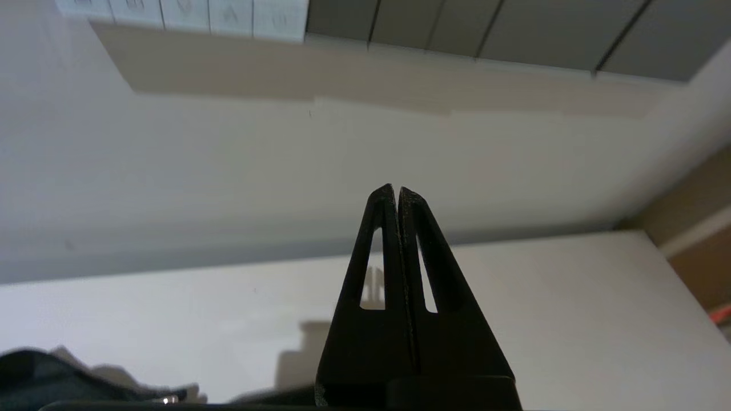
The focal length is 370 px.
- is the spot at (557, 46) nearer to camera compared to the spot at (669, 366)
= Yes
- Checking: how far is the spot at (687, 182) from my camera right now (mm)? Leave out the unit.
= 377
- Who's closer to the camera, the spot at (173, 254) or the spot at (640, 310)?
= spot at (173, 254)
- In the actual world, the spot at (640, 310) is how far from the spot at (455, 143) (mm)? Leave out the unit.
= 267
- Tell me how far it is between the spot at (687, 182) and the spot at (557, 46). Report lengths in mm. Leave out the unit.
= 295
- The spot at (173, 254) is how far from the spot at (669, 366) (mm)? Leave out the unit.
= 440
